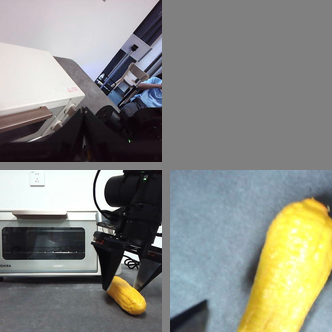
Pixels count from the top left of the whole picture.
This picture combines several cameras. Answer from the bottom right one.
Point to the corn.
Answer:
(285, 293)

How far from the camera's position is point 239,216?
146 mm

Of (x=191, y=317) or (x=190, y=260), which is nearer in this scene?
(x=191, y=317)

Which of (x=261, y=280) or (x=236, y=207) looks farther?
(x=236, y=207)

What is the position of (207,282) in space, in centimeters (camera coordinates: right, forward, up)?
(-3.0, 15.7, -2.2)

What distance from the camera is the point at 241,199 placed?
14.4 centimetres

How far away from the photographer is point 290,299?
11.0cm

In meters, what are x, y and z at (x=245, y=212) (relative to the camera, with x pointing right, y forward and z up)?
(-0.003, 0.145, 0.025)

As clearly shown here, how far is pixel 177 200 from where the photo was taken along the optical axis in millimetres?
155

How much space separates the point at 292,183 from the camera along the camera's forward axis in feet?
0.444

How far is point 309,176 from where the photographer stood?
0.132 meters

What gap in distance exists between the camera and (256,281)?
0.405 ft

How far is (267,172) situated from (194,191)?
50 mm

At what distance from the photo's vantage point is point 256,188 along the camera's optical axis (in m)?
0.141

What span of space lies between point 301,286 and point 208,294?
0.247 feet

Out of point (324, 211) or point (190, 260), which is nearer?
point (324, 211)

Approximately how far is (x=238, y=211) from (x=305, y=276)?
6.5 centimetres

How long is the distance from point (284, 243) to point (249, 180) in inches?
2.22
